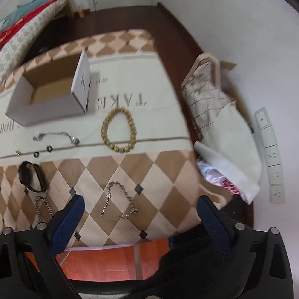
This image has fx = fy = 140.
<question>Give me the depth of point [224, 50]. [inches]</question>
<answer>Around 24.3 inches.</answer>
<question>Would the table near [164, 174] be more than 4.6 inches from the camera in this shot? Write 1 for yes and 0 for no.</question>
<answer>1</answer>
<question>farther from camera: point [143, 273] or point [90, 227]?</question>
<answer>Point [143, 273] sits farther back.</answer>
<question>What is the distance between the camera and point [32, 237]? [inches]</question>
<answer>It's about 1.8 inches away.</answer>
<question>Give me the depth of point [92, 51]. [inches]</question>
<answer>Around 11.9 inches.</answer>
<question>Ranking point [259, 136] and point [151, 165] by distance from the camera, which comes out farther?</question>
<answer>That would be point [259, 136].</answer>
